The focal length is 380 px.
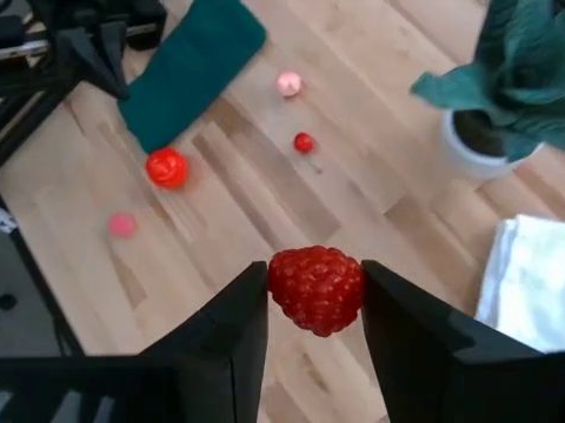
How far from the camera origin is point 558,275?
0.363 m

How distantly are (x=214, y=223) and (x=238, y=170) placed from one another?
0.076 m

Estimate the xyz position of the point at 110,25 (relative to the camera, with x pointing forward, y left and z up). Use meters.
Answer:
(0.385, 0.176, 0.190)

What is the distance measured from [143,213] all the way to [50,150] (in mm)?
207

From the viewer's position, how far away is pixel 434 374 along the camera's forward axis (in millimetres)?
63

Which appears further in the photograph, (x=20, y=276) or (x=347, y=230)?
(x=20, y=276)

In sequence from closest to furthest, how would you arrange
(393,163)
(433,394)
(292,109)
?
(433,394), (393,163), (292,109)

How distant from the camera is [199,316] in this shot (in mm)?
72

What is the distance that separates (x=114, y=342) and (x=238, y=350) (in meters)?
0.541

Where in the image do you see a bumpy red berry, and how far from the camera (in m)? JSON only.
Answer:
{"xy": [316, 288], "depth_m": 0.095}

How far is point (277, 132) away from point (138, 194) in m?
0.220

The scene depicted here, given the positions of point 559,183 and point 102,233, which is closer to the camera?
point 559,183

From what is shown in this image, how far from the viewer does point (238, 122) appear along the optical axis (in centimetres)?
50.3

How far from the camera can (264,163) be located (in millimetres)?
485

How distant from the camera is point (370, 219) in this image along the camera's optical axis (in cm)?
44.0

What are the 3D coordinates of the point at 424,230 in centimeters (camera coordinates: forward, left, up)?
(42.2, -15.7, -2.2)

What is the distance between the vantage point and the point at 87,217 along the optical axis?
56.4 centimetres

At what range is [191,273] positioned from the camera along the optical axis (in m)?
0.505
